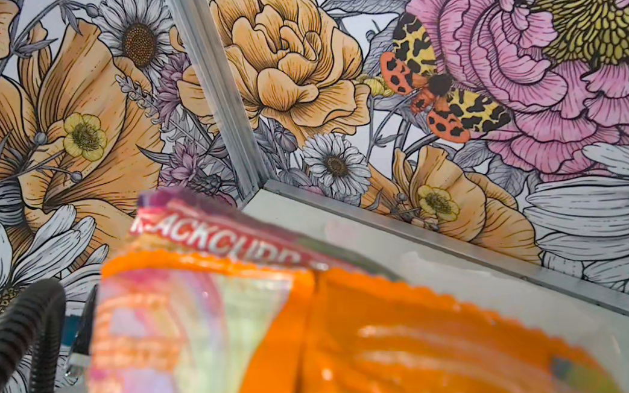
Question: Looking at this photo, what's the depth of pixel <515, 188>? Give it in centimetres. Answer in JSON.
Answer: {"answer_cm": 50.6}

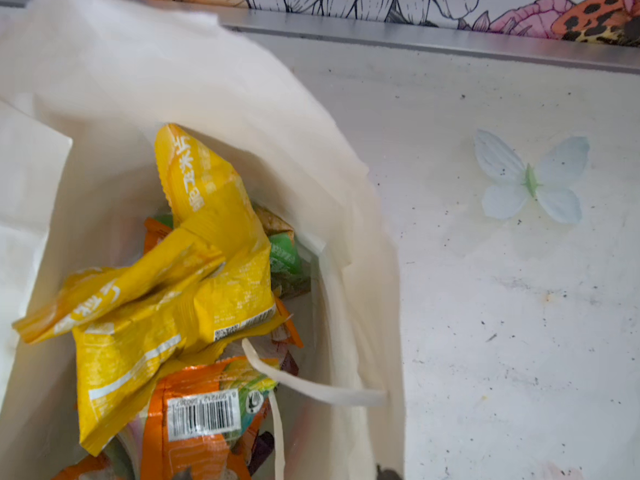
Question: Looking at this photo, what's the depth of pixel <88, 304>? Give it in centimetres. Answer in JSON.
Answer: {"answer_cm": 12.3}

